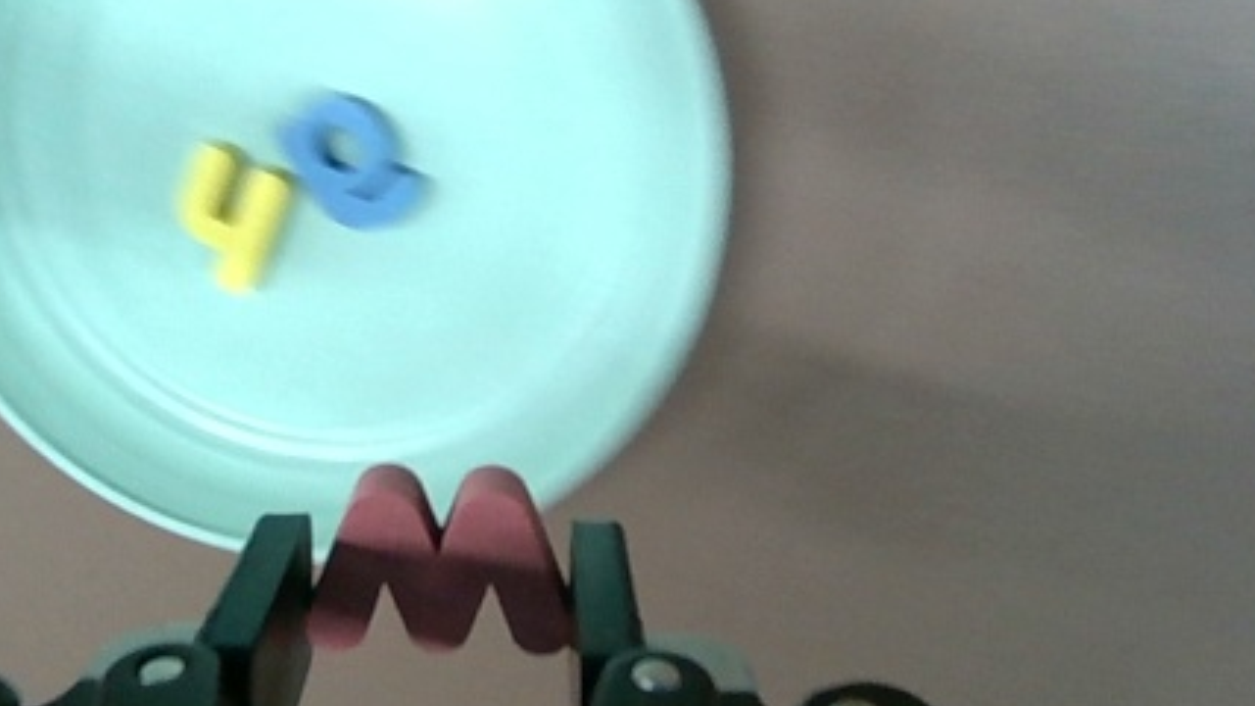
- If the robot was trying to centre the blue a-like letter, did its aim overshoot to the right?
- Yes.
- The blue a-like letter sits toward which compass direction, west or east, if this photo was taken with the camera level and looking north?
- West.
